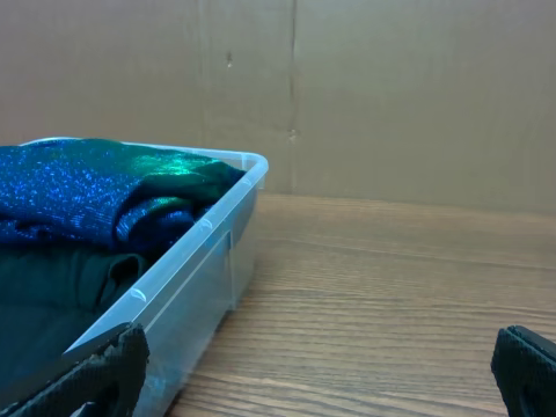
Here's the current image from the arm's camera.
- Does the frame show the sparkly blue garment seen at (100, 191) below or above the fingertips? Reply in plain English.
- In the frame, the sparkly blue garment seen at (100, 191) is above the fingertips.
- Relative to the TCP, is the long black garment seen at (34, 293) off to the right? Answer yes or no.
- no
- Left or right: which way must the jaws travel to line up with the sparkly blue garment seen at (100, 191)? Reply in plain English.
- To line up with the sparkly blue garment seen at (100, 191), the gripper must shift left.
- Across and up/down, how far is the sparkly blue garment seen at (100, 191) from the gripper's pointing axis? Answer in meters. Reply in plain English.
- The alignment correction needed for the sparkly blue garment seen at (100, 191) in the tool frame is 0.154 meters left and 0.027 meters down.
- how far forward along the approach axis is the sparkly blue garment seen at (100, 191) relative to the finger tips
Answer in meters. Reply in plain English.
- Only counting the approach direction, the sparkly blue garment seen at (100, 191) is forward of the fingertip plane by 0.168 meters.
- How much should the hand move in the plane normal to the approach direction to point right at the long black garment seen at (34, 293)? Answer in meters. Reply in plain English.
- In the tool frame, pointing the fingers straight at the long black garment seen at (34, 293) calls for a shift of 0.178 meters left and 0.074 meters down.
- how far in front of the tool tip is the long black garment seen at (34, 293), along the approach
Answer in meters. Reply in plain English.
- In the gripper's forward direction, the gap from the tips to the long black garment seen at (34, 293) measures 0.114 meters.
